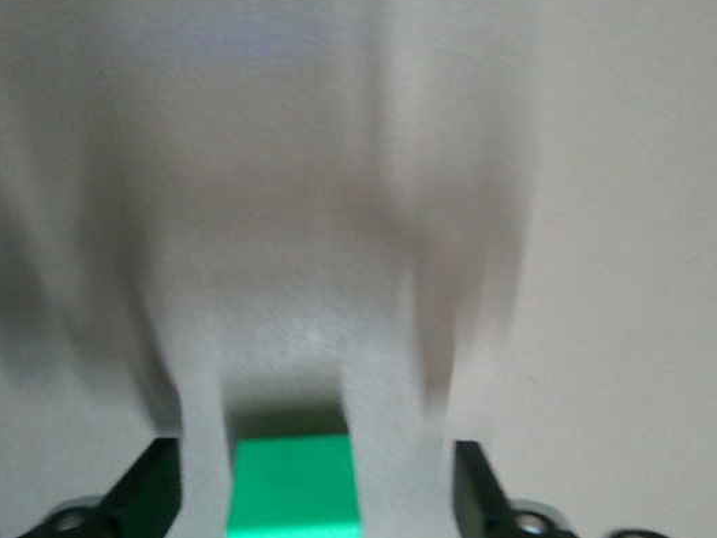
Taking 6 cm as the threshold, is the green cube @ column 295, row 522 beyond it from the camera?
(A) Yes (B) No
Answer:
(A) Yes
